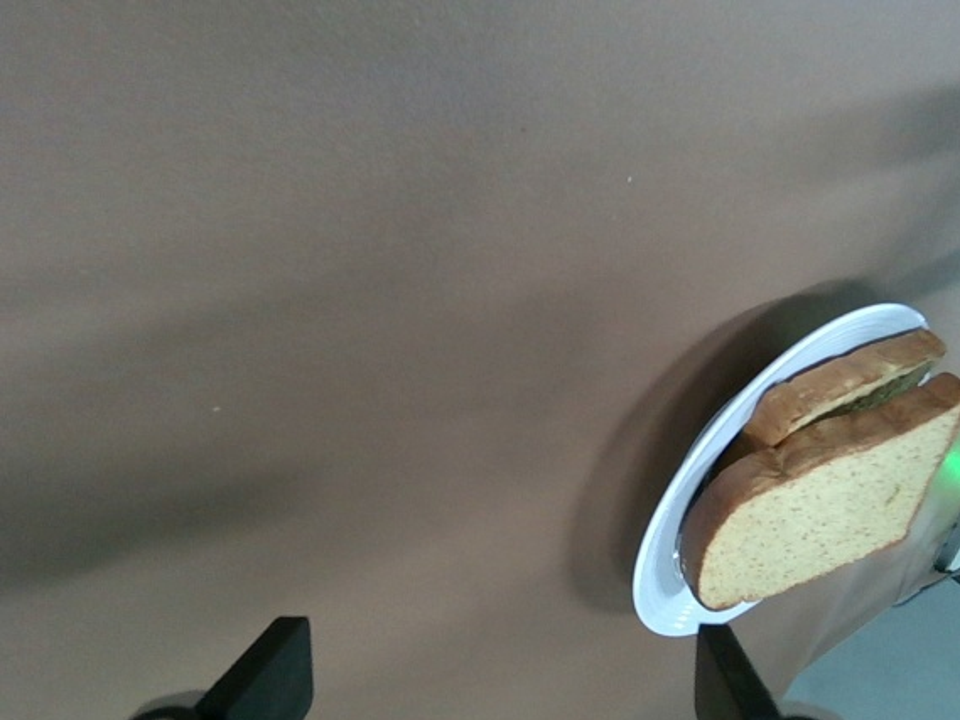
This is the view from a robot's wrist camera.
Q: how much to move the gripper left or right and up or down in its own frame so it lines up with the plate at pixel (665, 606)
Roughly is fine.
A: right 8 cm and down 6 cm
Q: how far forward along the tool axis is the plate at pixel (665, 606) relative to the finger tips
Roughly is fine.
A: 18 cm
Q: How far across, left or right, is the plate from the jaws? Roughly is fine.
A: right 8 cm
